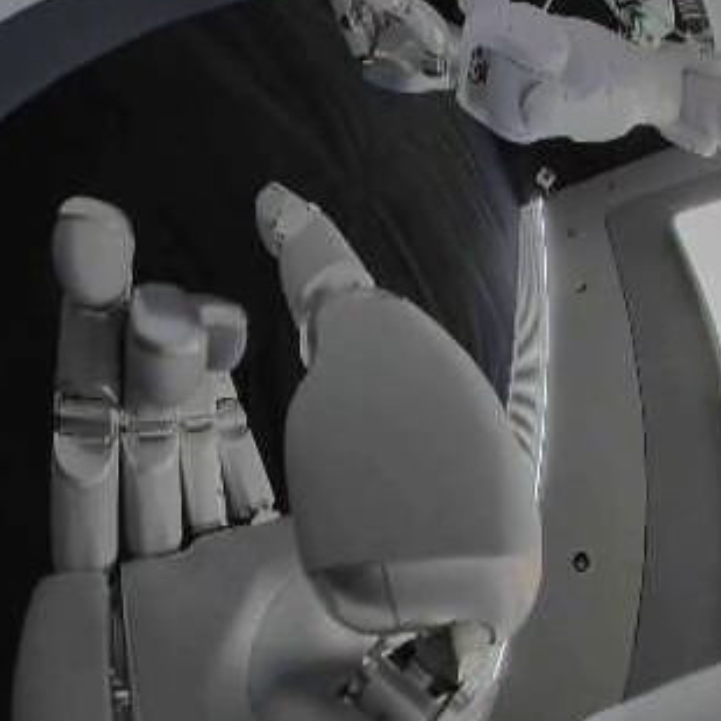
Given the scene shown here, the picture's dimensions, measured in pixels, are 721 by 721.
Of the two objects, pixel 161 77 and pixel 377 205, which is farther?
pixel 377 205

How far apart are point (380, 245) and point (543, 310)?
1.33m

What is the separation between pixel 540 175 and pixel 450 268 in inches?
67.61

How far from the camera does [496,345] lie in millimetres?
1714

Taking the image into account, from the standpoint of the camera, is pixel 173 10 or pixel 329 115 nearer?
pixel 173 10

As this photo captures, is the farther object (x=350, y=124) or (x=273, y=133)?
(x=350, y=124)

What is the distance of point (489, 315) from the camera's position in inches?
65.93

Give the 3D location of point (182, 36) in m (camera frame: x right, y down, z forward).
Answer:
(-0.421, -0.691, 0.547)

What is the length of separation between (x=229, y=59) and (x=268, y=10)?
1.005 ft

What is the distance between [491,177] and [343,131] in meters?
1.51

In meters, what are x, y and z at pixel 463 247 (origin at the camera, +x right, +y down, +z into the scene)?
(0.534, -0.441, 1.526)

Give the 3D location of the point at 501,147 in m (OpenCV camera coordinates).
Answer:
(1.279, -1.401, 2.371)

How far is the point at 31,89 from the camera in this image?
0.341 feet

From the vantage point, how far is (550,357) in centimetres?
162.7

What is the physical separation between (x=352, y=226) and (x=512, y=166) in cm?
223.9

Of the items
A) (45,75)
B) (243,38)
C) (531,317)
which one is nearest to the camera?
(45,75)

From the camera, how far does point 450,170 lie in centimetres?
153.2

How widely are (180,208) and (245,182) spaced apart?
0.19 meters

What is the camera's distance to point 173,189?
0.54 metres

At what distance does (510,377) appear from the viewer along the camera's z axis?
176.1 cm

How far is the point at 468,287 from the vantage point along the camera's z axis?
1.51 m

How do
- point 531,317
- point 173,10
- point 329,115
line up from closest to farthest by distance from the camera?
point 173,10 < point 329,115 < point 531,317

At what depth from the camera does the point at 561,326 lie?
65.20 inches
